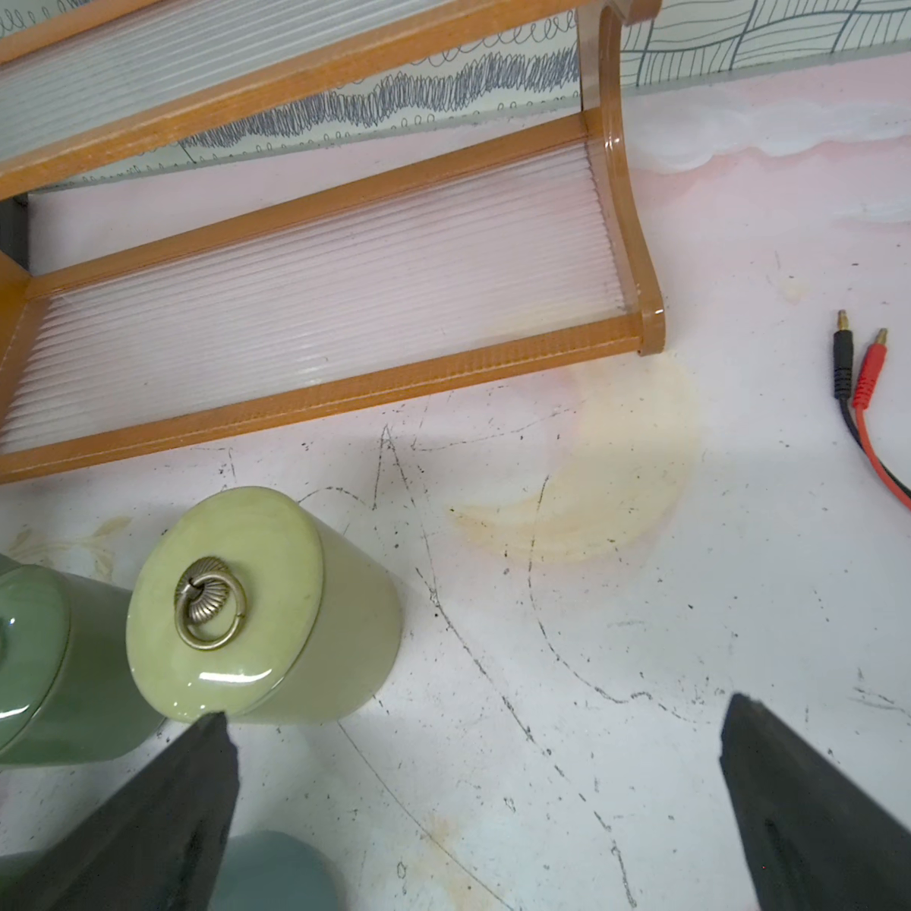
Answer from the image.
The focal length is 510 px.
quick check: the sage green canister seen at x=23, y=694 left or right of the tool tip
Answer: Left
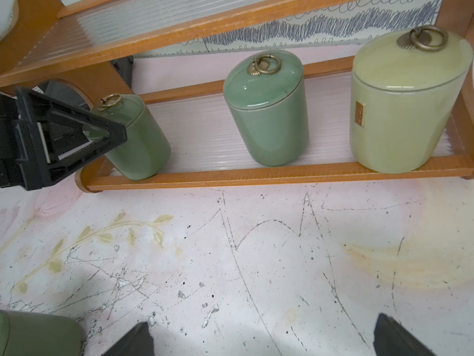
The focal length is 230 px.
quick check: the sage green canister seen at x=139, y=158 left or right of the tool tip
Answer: Left
